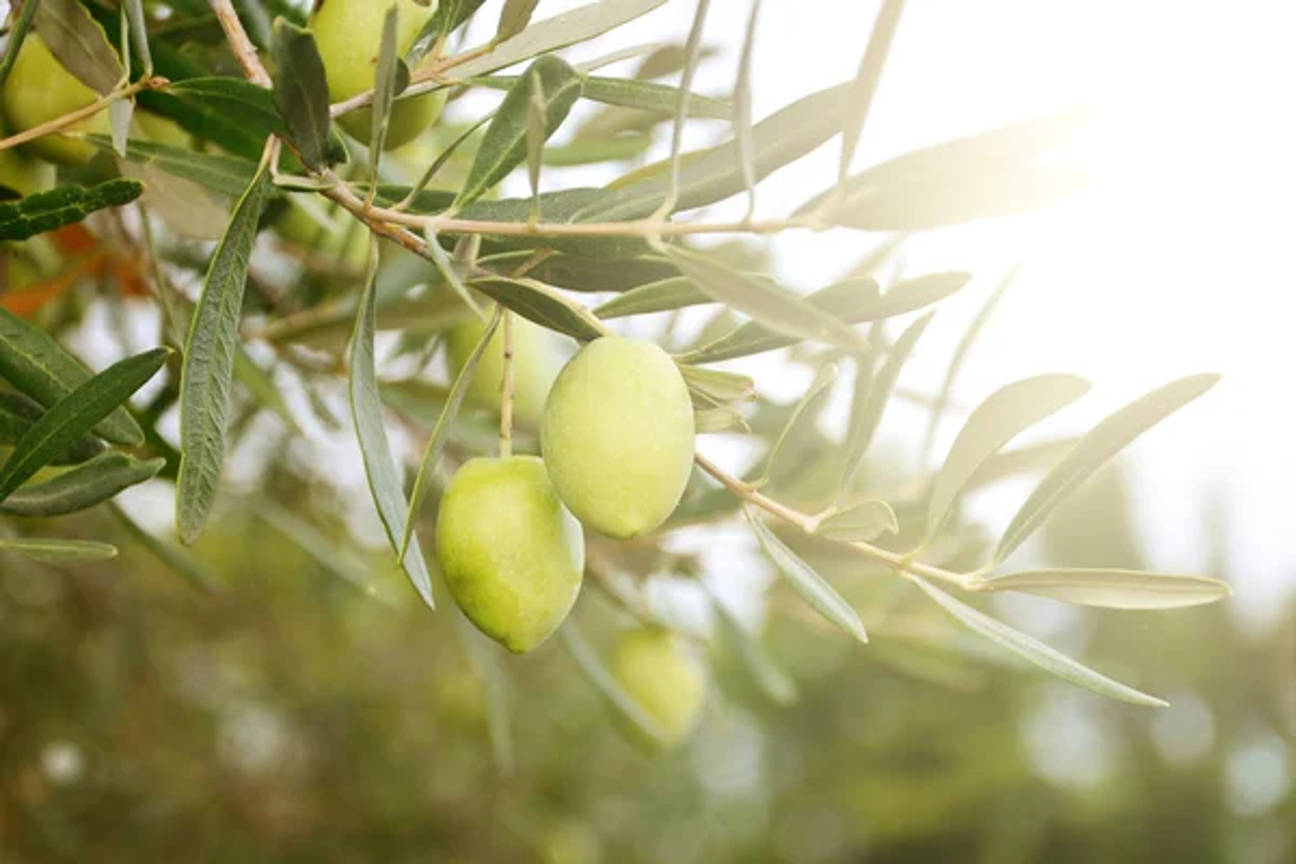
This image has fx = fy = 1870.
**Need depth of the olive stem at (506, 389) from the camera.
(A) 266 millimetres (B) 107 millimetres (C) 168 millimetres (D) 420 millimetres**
A

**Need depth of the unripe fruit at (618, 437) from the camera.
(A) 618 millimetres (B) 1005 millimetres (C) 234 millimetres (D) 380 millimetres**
C

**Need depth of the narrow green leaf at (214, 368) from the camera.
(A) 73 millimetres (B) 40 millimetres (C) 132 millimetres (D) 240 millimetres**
D

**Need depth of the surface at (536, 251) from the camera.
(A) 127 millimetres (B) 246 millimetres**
B

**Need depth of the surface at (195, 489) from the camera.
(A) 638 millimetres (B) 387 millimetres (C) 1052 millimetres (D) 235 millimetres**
D

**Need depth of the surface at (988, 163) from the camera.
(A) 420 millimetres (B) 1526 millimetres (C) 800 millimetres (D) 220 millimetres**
D

